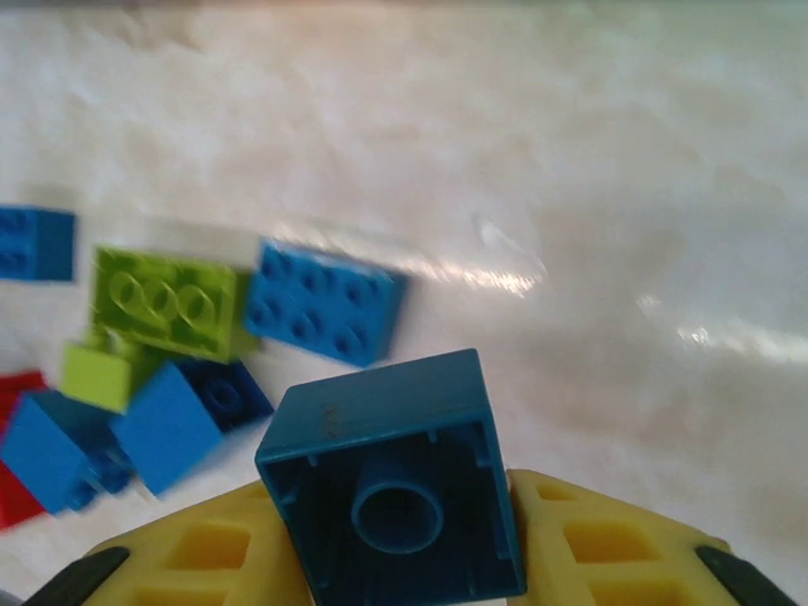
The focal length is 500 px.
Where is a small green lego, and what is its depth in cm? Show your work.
Position in the image: (105, 369)
Opposite edges: (98, 407), (121, 341)
Apparent span = sqrt((121 - 98)^2 + (407 - 341)^2) = 70 px
Actual span: about 2.5 cm
Depth = focal length * actual span / apparent span = 500 * 2.5 / 70 = 17.9 cm
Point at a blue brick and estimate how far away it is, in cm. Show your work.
Position in the image: (380, 461)
Opposite edges: (281, 515), (502, 469)
Apparent span = sqrt((502 - 281)^2 + (515 - 469)^2) = 226 px
Actual span: about 3.2 cm
Depth = focal length * actual span / apparent span = 500 * 3.2 / 226 = 7.1 cm
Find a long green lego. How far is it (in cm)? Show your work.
Position in the image: (181, 306)
Opposite edges: (169, 350), (183, 259)
Apparent span = sqrt((183 - 169)^2 + (350 - 259)^2) = 92 px
Actual span: about 3.3 cm
Depth = focal length * actual span / apparent span = 500 * 3.3 / 92 = 17.9 cm
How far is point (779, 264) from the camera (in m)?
0.134
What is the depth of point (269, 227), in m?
0.186
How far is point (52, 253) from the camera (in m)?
0.210
